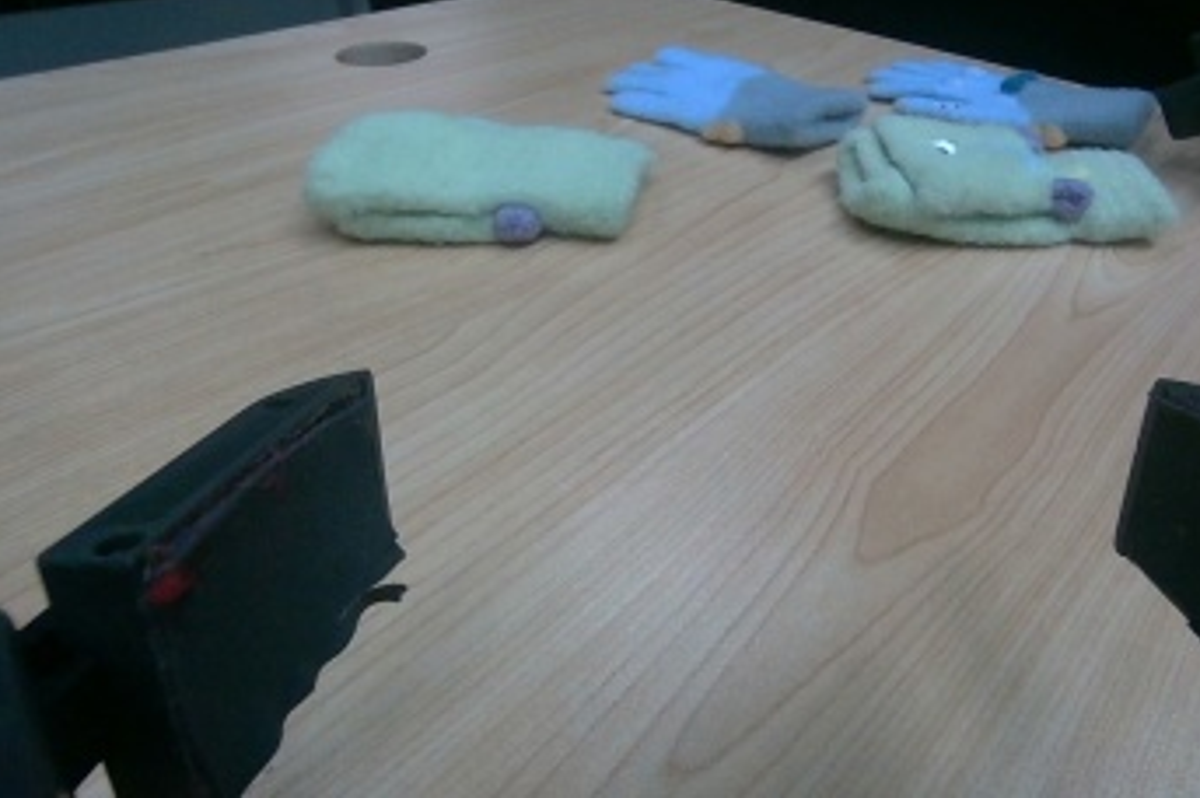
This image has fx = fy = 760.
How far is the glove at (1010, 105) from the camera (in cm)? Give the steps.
Physical span ≈ 12.9 cm
Edge pixels: (868, 84), (1144, 125)
Span in pixels = √((1144 - 868)² + (125 - 84)²) = 279 px
Distance = focal length · physical span / span in pixels = 760 · 12.9 / 279 = 35.1 cm
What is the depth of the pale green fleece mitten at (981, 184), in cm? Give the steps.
Physical span ≈ 12.1 cm
Edge pixels: (836, 167), (1173, 207)
Span in pixels = √((1173 - 836)² + (207 - 167)²) = 339 px
Distance = focal length · physical span / span in pixels = 760 · 12.1 / 339 = 27.1 cm
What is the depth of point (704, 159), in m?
0.323
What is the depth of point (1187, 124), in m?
0.311
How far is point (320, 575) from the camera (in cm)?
7.7
